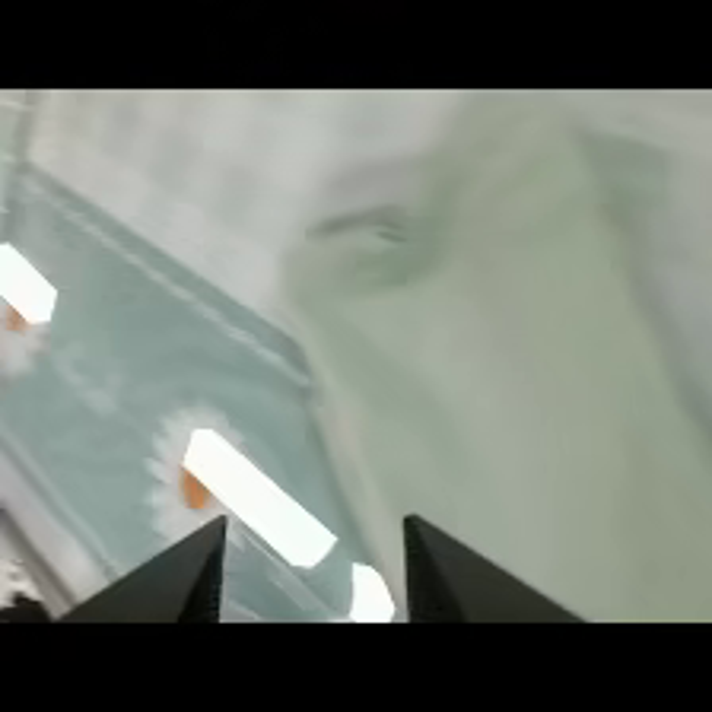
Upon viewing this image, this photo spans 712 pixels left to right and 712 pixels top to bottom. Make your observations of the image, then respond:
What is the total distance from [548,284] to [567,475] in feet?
0.287

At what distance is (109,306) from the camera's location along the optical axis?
1.908 feet

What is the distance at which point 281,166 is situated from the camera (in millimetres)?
442

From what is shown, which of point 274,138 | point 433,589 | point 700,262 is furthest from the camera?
point 274,138

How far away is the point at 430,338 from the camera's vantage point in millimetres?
377

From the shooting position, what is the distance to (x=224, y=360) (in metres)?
0.492

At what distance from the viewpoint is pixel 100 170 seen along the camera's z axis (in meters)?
0.576

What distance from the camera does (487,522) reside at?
363mm

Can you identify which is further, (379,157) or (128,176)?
(128,176)

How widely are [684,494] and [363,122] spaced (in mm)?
246

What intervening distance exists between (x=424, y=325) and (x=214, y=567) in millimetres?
233

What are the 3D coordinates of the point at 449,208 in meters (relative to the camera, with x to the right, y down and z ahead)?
(0.070, -0.094, 0.364)

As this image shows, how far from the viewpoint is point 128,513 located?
0.588 m

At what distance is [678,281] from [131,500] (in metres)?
0.430

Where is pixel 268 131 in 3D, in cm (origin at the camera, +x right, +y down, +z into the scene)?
(-2.5, -16.2, 44.7)

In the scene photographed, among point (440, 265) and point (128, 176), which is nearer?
point (440, 265)

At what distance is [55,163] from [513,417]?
464 millimetres

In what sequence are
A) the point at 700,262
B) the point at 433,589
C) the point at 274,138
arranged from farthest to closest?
1. the point at 274,138
2. the point at 700,262
3. the point at 433,589

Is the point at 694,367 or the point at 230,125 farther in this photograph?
the point at 230,125

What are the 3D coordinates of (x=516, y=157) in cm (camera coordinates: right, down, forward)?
(9.6, -11.1, 33.9)

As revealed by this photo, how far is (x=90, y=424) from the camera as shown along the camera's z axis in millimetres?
617

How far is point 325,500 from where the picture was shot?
0.438 metres

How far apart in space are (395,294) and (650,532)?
170 millimetres
